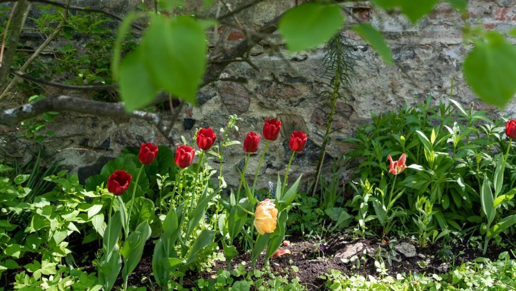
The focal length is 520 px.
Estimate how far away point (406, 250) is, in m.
2.40
